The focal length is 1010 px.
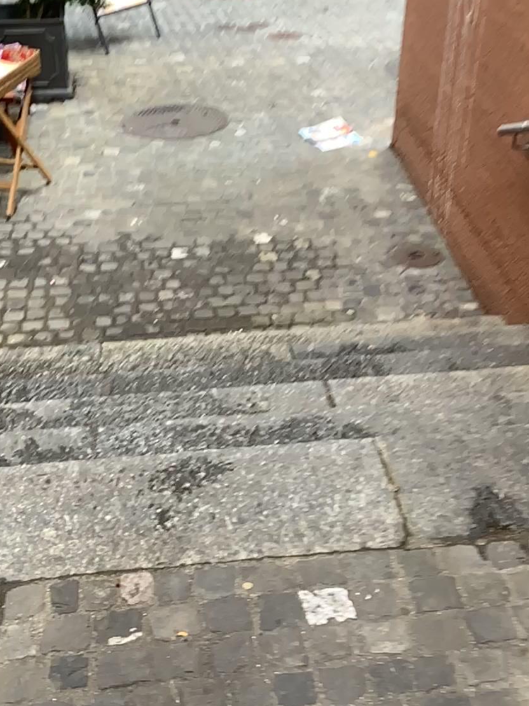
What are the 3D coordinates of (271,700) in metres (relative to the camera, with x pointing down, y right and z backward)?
(0.65, 0.01, -1.89)

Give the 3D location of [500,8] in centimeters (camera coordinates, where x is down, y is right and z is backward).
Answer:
(-146, 100, -430)

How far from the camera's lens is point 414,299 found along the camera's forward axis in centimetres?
481

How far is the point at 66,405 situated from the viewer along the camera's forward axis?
330cm

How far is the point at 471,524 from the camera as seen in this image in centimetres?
231

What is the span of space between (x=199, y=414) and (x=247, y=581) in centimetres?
89

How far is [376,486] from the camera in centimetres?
242

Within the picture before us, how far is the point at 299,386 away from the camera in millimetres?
3325

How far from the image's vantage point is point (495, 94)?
444cm

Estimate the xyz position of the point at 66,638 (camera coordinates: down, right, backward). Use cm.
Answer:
(57, -39, -201)

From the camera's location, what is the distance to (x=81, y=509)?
235 cm

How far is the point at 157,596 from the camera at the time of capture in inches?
83.5

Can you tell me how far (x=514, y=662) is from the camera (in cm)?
196
